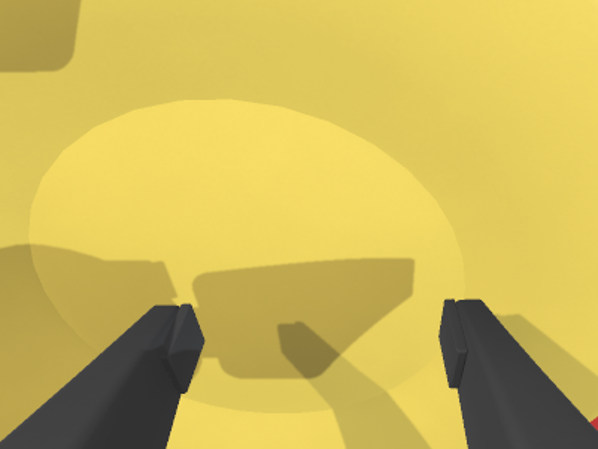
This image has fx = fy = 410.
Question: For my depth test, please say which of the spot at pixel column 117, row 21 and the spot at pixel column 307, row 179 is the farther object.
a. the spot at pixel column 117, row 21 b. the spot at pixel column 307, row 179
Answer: b

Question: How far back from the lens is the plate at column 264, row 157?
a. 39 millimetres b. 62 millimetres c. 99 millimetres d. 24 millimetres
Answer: c

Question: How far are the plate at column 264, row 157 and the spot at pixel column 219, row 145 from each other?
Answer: 10 millimetres

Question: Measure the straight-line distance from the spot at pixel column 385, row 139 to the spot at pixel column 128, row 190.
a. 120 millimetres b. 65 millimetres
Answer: b

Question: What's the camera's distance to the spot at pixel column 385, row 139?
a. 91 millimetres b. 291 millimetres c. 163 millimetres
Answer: a

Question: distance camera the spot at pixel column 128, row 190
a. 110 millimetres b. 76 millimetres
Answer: a

